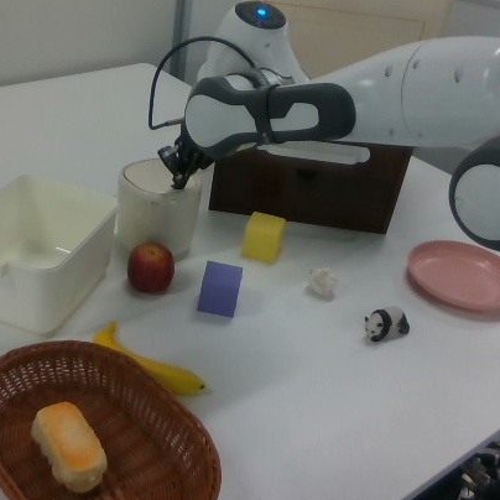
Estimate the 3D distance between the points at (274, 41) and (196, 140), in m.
0.161
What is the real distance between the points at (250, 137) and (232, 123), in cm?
3.0
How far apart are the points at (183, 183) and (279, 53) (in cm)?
33.9
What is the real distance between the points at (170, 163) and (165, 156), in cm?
1.6
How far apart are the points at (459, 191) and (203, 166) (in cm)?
59.8
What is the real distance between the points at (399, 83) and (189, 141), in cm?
42.6
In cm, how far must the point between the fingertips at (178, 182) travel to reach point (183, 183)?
1.4
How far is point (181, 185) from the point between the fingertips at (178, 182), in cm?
1.5
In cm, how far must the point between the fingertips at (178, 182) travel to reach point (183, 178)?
2.9
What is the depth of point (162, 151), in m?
1.161
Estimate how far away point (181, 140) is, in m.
1.147
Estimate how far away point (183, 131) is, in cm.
113.5
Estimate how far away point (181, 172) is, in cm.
121.5
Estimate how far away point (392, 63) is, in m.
0.769
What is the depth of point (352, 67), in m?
0.804
